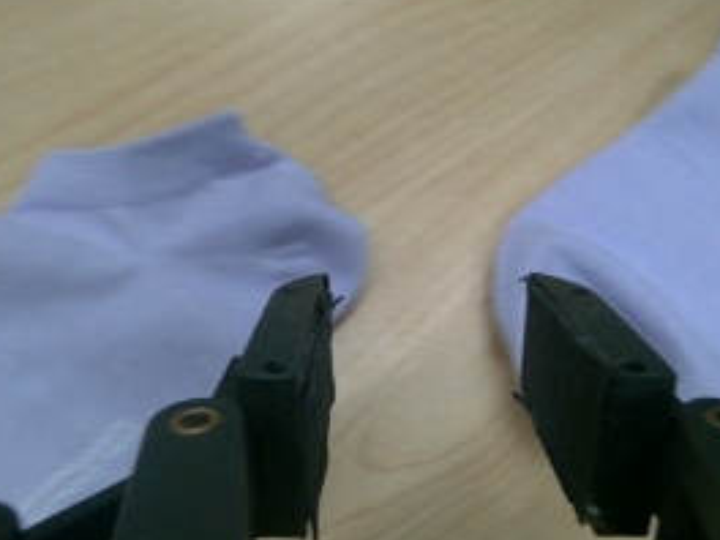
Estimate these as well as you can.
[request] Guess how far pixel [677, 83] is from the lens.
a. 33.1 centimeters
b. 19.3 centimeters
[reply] b.
